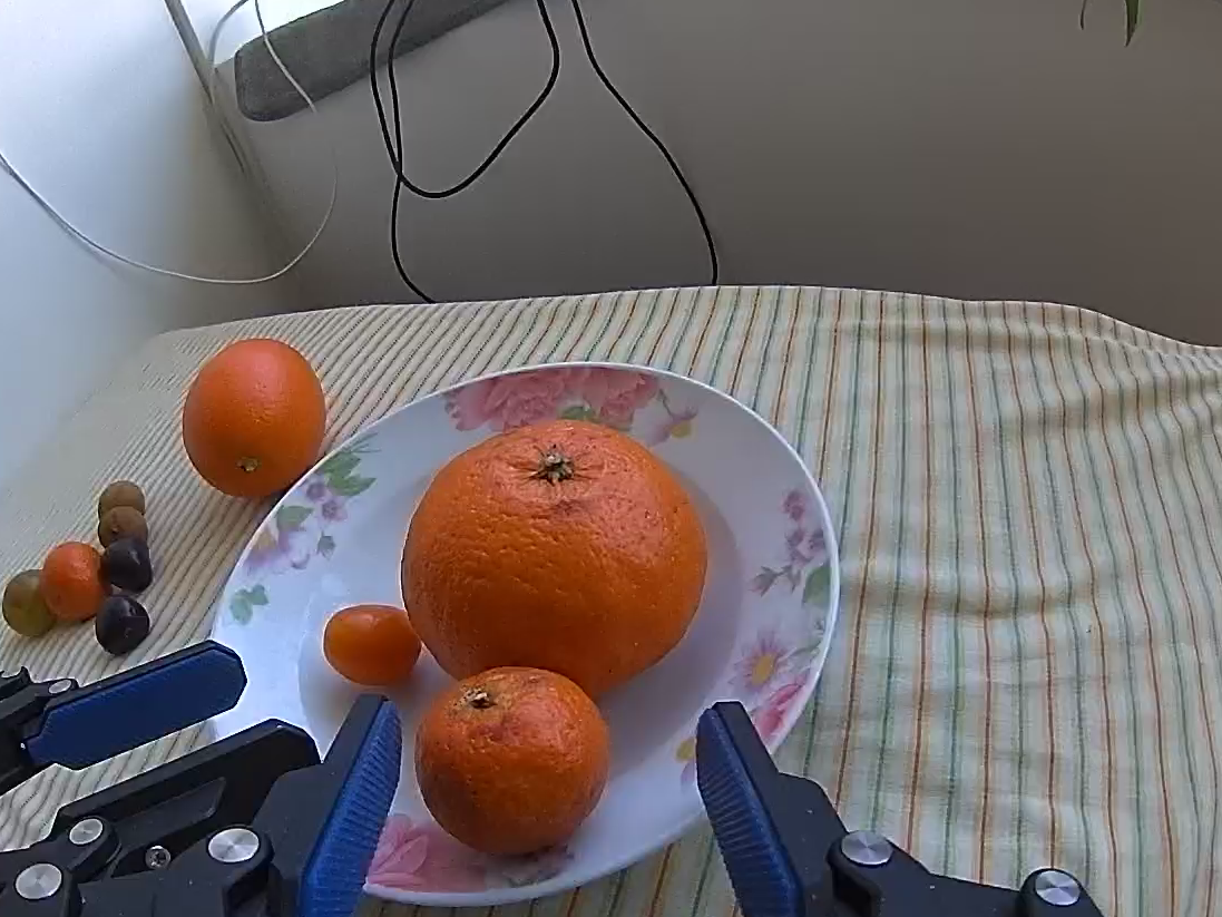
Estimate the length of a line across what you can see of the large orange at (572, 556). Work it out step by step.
Physical size ≈ 7.0 cm
Endpoints: (407, 533), (704, 575)
Size in pixels = √((704 − 407)² + (575 − 533)²) = 300 px
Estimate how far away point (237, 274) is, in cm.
58.1
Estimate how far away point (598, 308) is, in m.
0.314
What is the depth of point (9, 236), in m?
0.367
